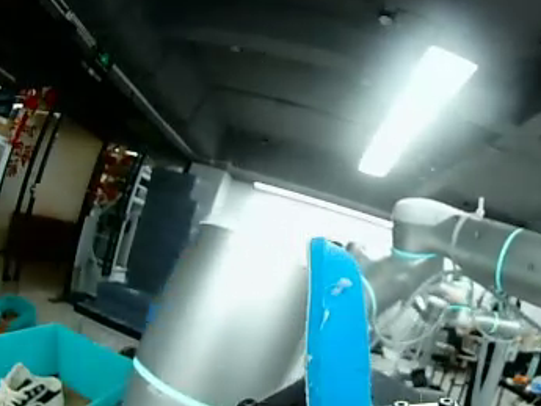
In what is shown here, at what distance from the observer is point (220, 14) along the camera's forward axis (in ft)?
7.946

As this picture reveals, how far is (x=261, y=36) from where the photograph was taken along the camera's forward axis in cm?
253.5

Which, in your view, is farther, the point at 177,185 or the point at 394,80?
the point at 394,80

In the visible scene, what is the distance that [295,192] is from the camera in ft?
14.537

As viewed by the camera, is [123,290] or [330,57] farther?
[330,57]

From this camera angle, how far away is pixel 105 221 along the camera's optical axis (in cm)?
416.4

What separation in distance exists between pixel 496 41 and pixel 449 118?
3.135ft

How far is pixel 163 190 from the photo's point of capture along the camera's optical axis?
2149 millimetres

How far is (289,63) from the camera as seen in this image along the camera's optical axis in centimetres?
274.4

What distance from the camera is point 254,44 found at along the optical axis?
8.660ft

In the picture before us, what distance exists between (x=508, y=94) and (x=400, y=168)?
5.741 feet

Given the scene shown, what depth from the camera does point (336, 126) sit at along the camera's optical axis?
339.2cm

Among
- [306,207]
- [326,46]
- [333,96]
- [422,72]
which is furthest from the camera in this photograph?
[306,207]

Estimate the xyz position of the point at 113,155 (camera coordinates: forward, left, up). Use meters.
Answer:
(4.373, 2.277, 0.731)

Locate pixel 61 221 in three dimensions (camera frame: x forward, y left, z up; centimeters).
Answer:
(379.1, 281.7, -11.8)

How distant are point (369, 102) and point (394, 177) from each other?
4.361 feet

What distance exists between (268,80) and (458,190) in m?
2.546

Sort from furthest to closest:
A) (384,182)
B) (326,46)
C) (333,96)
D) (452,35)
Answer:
1. (384,182)
2. (333,96)
3. (326,46)
4. (452,35)

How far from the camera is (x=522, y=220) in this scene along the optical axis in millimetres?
3401

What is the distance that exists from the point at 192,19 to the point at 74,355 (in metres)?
2.747

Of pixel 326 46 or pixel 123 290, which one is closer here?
pixel 123 290

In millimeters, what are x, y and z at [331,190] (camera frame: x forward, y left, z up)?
(4293, -794, 168)

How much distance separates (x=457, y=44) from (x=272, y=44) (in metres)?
1.451
